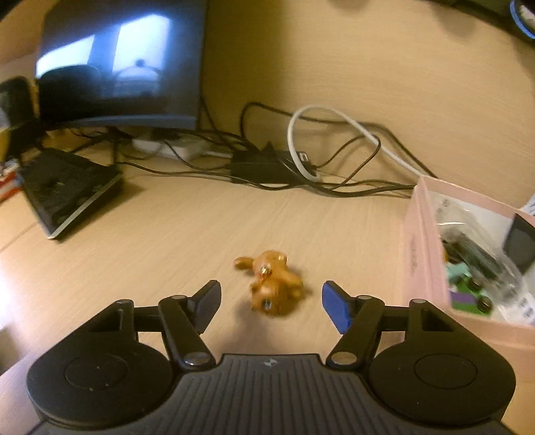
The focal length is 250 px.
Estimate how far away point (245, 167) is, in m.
0.33
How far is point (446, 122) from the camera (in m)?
0.24
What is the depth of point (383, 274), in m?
0.21
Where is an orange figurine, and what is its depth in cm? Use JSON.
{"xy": [273, 284], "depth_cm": 16.6}
